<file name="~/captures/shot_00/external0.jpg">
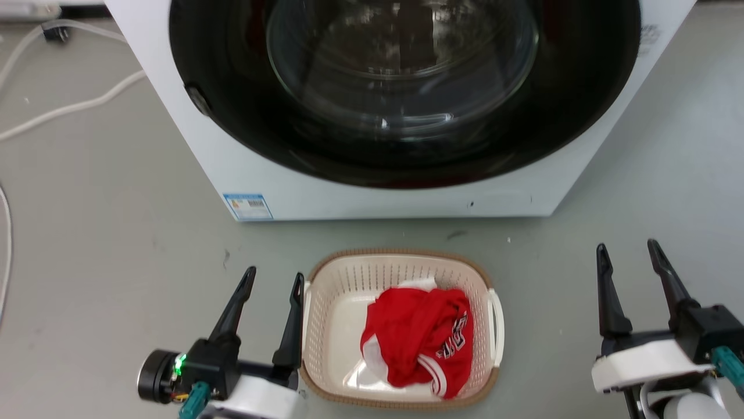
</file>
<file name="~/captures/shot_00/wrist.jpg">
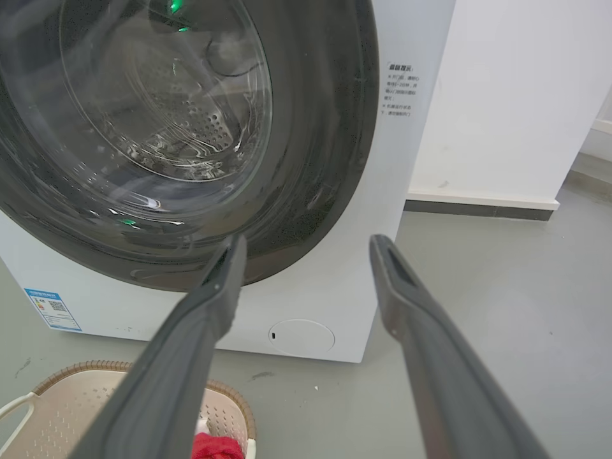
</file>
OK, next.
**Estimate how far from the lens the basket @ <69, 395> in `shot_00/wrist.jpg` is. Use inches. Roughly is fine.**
Approx. 17 inches.

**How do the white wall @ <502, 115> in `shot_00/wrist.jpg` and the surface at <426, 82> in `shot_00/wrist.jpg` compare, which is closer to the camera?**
The surface at <426, 82> in `shot_00/wrist.jpg`.

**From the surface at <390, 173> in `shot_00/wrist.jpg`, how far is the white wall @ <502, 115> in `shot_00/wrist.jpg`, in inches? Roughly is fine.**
Approx. 29 inches.

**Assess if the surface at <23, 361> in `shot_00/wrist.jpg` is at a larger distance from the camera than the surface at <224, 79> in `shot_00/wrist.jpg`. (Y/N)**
Y.

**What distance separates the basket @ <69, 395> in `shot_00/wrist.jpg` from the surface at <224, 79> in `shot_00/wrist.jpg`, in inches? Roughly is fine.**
Approx. 19 inches.

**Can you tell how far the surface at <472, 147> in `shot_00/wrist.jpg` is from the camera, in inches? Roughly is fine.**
Approx. 37 inches.

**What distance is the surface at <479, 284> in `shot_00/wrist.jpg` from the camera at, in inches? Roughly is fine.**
Approx. 31 inches.

